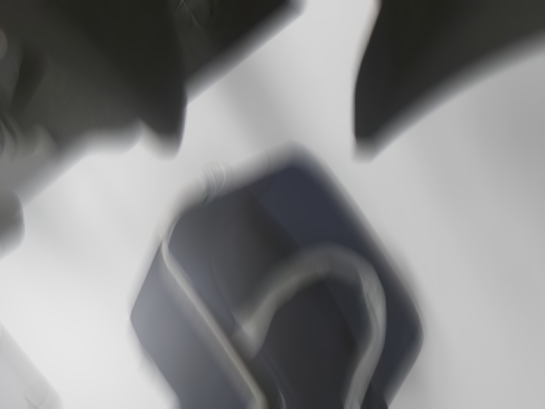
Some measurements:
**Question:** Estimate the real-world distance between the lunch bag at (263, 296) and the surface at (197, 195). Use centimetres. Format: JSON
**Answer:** {"answer_cm": 11.0}

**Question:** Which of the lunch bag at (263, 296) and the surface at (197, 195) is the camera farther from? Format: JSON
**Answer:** {"answer": "surface at (197, 195)"}

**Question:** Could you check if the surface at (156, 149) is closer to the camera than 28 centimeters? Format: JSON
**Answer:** {"answer": false}

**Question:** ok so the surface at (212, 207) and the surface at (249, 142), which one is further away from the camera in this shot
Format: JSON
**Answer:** {"answer": "surface at (249, 142)"}

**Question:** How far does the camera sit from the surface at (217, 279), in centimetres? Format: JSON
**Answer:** {"answer_cm": 27.6}

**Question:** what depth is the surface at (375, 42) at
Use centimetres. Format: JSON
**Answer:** {"answer_cm": 9.8}

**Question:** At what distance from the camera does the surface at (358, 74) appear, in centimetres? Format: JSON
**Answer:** {"answer_cm": 11.5}

